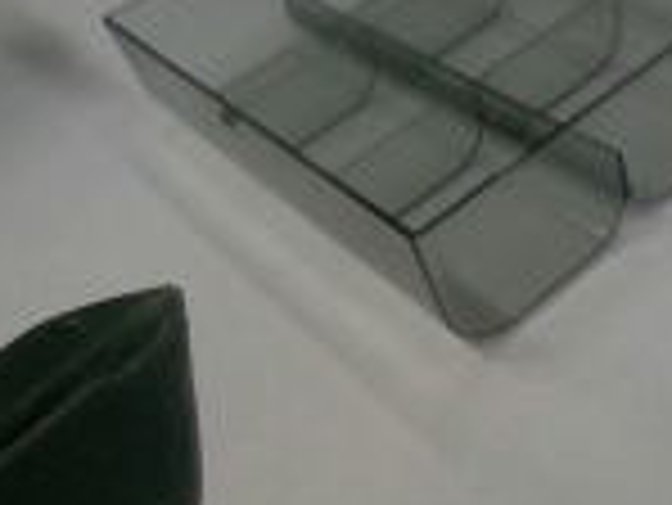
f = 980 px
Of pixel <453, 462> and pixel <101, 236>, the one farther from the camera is pixel <101, 236>.
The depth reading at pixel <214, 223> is 32.7 centimetres.
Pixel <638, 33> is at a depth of 30.1 centimetres.
